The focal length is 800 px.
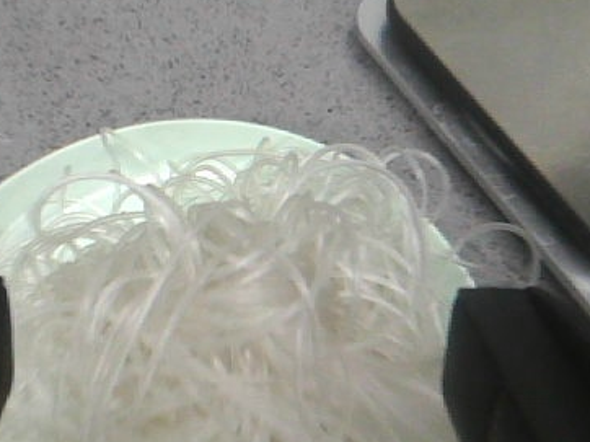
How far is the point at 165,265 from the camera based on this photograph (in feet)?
0.611

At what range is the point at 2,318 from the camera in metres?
0.101

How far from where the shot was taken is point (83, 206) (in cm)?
27.3

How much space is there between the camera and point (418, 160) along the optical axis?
0.979 feet

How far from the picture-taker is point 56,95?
1.011ft

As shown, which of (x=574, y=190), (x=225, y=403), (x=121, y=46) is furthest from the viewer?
(x=121, y=46)

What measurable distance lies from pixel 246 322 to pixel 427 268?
0.204 feet

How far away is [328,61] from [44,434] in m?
0.192

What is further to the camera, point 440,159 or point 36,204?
point 440,159

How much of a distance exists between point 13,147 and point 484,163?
17.1cm

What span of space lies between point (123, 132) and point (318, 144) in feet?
0.225

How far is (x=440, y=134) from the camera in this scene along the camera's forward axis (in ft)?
0.937

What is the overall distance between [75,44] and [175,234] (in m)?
0.162

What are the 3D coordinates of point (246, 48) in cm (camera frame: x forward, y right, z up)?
(32.6, -2.0, 7.1)

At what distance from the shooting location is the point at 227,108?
1.013 ft

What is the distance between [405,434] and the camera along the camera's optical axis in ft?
0.599

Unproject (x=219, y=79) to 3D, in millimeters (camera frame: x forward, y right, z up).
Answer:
(316, -30, 57)

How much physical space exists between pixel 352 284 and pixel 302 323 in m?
0.022

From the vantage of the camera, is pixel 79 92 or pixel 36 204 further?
pixel 79 92

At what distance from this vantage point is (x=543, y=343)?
9.8cm

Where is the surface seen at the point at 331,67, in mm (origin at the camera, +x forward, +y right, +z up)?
(322, 15, 62)

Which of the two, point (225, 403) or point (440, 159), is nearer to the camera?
point (225, 403)

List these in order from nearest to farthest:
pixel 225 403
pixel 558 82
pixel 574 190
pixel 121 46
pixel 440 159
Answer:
1. pixel 225 403
2. pixel 574 190
3. pixel 558 82
4. pixel 440 159
5. pixel 121 46
